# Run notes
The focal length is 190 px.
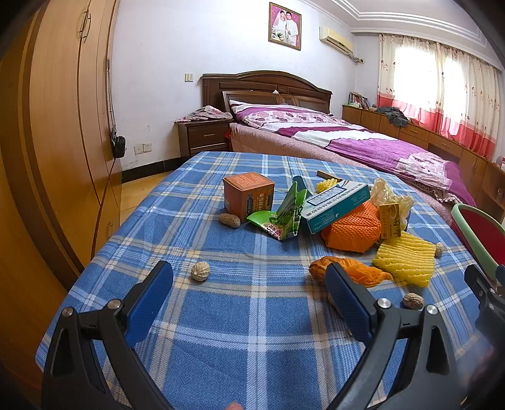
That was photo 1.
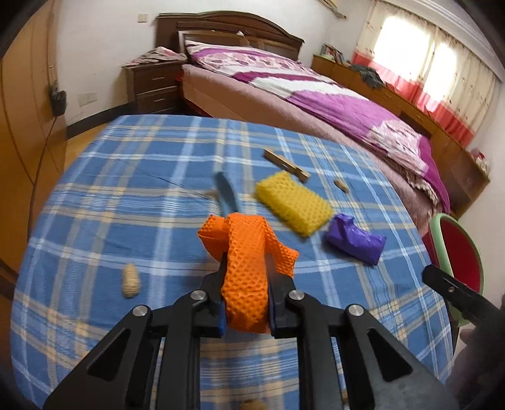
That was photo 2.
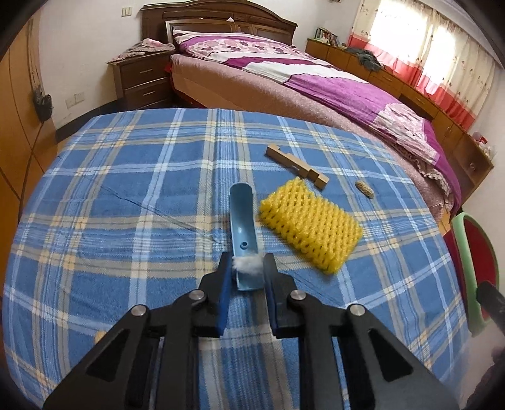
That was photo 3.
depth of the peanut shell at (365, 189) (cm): 20.1
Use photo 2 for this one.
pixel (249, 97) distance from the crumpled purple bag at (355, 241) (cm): 95.2
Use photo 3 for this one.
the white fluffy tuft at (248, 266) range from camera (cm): 11.6
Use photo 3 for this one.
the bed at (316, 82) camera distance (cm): 69.9
